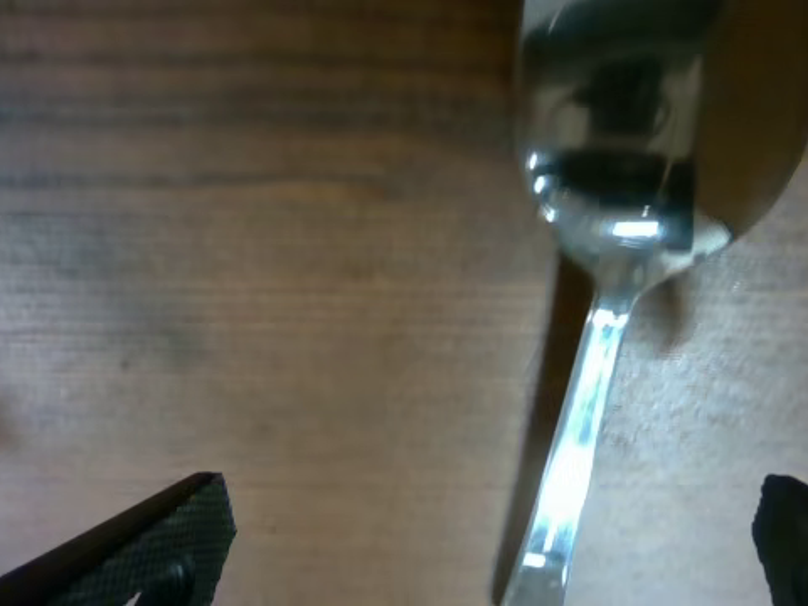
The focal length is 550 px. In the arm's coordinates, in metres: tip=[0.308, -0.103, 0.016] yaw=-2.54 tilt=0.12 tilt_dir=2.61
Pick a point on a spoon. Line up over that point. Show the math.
Spoon: pixel (672, 85)
Where the gripper would land: (480, 401)
Error right in the image ≈ 0.029 m
Error up in the image ≈ 0.065 m
Image right, in the arm's axes = (cos(yaw), sin(yaw)) = (cos(-2.54), sin(-2.54)) = (-0.824, -0.566)
Image up, in the arm's axes = (-sin(yaw), cos(yaw)) = (0.566, -0.824)
Move = error right · image right + error up · image up = 0.029 · (-0.824, -0.566) + 0.065 · (0.566, -0.824) = (0.013, -0.070) m
New position = tip + move = (0.308, -0.103) + (0.013, -0.070) = (0.321, -0.173) m
Length of the move = √(0.013² + (-0.070)²) = 0.071 m
Lined up before the move (within 0.02 m)? 0.071 ≥ 0.02, so no
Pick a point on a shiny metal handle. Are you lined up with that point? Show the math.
Shiny metal handle: pixel (542, 566)
Where the gripper would land: (480, 401)
Error right in the image ≈ 0.017 m
Error up in the image ≈ -0.055 m
Image right, in the arm's axes = (cos(yaw), sin(yaw)) = (cos(-2.54), sin(-2.54)) = (-0.824, -0.566)
Image up, in the arm's axes = (-sin(yaw), cos(yaw)) = (0.566, -0.824)
Move = error right · image right + error up · image up = 0.017 · (-0.824, -0.566) + (-0.055) · (0.566, -0.824) = (-0.045, 0.036) m
New position = tip + move = (0.308, -0.103) + (-0.045, 0.036) = (0.263, -0.067) m
Length of the move = √((-0.045)² + 0.036²) = 0.058 m
Lined up (within 0.02 m)? 0.058 ≥ 0.02, so no
